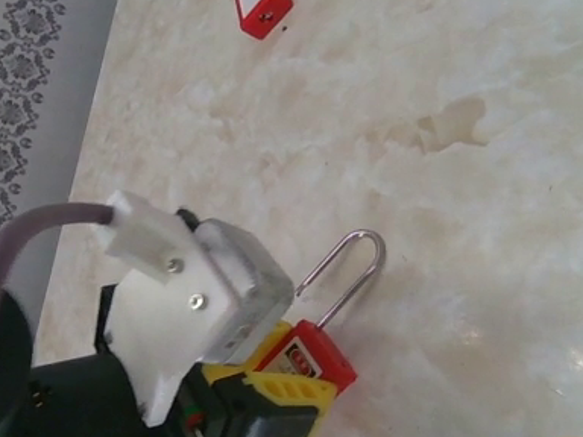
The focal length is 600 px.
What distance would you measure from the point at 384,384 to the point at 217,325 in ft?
0.418

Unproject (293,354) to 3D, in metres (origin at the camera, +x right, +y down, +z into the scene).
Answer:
(0.001, 0.071, 0.311)

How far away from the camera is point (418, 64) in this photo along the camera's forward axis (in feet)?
1.098

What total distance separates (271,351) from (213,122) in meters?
0.228

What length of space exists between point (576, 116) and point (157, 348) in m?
0.198

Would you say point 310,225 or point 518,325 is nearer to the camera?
point 518,325

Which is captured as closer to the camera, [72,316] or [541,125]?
[541,125]

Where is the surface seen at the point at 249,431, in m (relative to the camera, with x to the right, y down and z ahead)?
(-0.017, 0.087, 0.238)

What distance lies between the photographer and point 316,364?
302mm

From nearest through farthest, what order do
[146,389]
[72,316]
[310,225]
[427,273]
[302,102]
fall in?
[146,389] → [427,273] → [310,225] → [302,102] → [72,316]

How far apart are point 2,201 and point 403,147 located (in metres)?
0.576

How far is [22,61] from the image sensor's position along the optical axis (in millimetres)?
735

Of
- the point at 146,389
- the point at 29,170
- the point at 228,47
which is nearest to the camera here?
the point at 146,389

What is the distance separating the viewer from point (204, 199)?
1.531 feet

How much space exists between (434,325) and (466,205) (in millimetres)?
59

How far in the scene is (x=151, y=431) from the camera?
0.231m

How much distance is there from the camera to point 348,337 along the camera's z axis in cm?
32.4

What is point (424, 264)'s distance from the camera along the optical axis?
0.982 ft

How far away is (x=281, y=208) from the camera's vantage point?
392 millimetres

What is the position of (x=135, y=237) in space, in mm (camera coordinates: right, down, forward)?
(-56, 7, 211)

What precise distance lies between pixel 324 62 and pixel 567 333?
0.232 metres

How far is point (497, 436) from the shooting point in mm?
251

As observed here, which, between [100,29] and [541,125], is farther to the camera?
[100,29]
